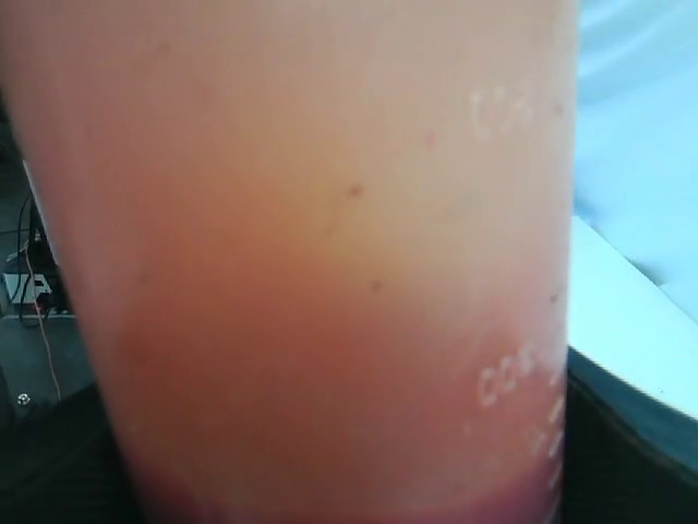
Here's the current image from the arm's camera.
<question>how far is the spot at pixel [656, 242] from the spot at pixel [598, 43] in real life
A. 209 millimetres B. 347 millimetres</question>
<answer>B</answer>
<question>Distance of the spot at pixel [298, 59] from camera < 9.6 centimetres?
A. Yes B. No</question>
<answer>A</answer>
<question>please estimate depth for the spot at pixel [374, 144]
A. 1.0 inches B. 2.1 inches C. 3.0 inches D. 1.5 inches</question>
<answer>B</answer>
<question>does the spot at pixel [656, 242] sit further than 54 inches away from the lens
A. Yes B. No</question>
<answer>B</answer>
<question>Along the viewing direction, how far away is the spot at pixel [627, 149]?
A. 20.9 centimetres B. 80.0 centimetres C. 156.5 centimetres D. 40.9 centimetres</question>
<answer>B</answer>
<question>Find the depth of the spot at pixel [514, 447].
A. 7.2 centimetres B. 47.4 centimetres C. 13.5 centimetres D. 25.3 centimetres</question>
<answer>A</answer>
